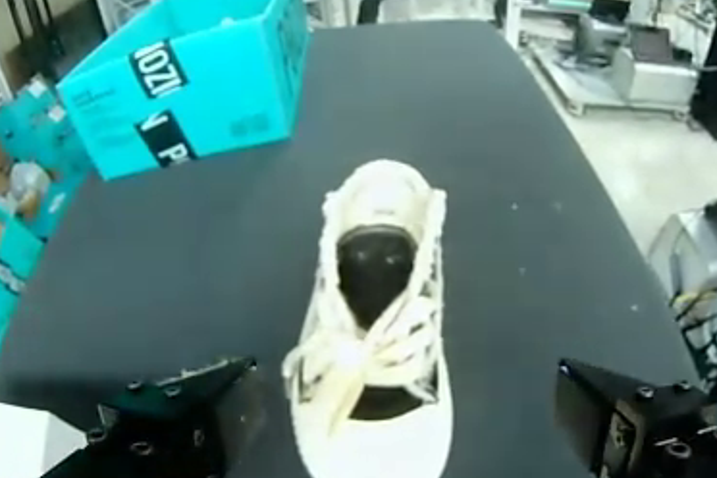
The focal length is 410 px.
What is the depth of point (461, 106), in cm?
50.3
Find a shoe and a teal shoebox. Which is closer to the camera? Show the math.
Shoe: pixel (367, 382), depth ≈ 17.8 cm
Teal shoebox: pixel (195, 79), depth ≈ 38.7 cm
Comparison: 17.8 < 38.7
Closer: shoe
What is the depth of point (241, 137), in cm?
45.3
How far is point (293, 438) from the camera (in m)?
0.238
